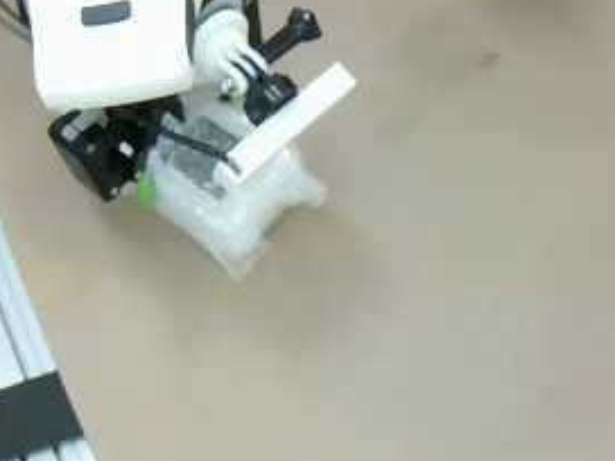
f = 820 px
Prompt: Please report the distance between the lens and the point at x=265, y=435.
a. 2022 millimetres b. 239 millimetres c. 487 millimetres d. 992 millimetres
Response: c

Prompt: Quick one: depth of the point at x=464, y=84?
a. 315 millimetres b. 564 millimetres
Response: b

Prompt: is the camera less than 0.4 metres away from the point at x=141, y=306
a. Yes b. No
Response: b

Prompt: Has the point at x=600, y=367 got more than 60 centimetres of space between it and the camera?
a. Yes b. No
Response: b

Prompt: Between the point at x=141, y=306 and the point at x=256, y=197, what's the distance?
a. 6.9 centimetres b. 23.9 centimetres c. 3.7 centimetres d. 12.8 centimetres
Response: d

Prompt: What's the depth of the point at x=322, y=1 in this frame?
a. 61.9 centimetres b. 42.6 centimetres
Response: a

